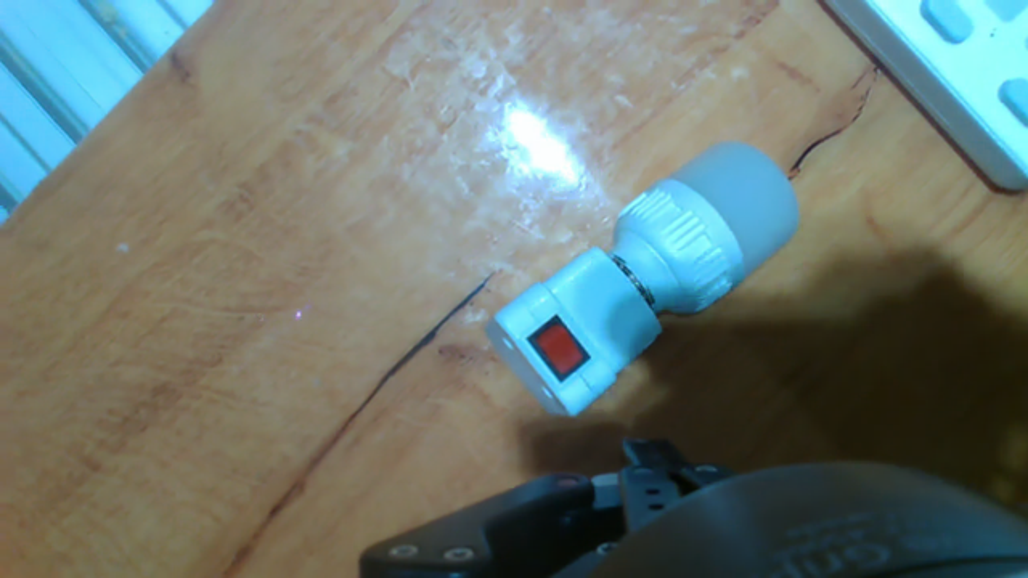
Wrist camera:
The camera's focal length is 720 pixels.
From one end to the other, the bulb is roughly 5 inches.
